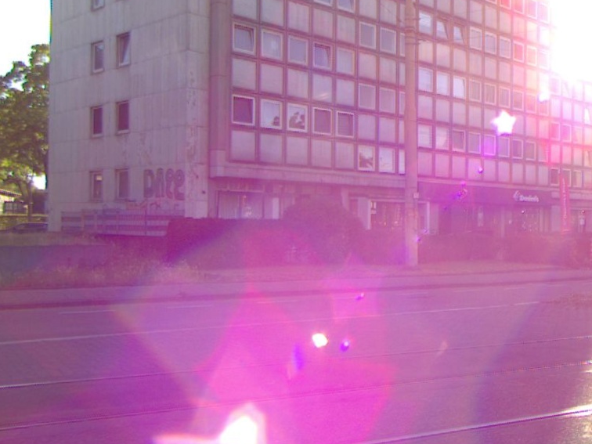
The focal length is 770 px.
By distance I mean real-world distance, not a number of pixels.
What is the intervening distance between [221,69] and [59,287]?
17003 mm

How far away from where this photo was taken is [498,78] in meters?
45.2

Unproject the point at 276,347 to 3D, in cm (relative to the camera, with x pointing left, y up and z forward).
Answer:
(20, -142, 933)

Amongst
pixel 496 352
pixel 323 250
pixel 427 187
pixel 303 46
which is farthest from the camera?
pixel 427 187

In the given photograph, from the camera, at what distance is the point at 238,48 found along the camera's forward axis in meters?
33.4

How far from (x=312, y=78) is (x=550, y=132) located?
79.7 ft

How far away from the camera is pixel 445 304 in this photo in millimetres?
14573

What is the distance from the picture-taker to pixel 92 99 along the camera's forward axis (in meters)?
38.6

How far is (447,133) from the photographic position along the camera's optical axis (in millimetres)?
42261

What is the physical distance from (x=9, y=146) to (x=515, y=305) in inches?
1549

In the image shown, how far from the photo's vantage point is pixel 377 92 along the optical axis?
38.6 metres

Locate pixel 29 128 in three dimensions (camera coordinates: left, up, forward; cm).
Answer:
(1452, 504, 4632)

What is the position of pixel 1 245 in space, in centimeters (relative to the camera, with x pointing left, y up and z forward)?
(815, -64, 2370)

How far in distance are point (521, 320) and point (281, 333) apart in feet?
12.3

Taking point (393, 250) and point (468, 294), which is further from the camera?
point (393, 250)

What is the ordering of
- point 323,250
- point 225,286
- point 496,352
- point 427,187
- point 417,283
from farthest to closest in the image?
point 427,187 → point 323,250 → point 417,283 → point 225,286 → point 496,352

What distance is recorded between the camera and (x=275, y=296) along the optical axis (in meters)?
17.2

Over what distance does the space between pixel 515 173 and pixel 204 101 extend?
21950 millimetres

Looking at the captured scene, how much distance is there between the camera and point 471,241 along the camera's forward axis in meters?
31.7

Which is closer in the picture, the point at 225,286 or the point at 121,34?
the point at 225,286

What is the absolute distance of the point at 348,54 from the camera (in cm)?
3765

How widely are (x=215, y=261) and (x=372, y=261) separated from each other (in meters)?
5.13

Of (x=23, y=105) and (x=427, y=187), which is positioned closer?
(x=427, y=187)
